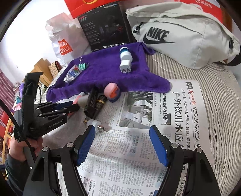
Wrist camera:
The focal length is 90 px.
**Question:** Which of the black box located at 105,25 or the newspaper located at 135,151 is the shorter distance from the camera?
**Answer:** The newspaper.

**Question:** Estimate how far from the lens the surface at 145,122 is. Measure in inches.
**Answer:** Approx. 6.4in.

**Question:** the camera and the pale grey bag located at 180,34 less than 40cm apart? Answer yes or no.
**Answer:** Yes.

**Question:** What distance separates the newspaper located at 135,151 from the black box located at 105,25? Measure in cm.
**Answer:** Approx. 45.8cm.

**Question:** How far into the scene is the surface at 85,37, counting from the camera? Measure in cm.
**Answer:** Approx. 37.2cm.

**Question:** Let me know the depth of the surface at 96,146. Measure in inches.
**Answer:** Approx. 5.9in.

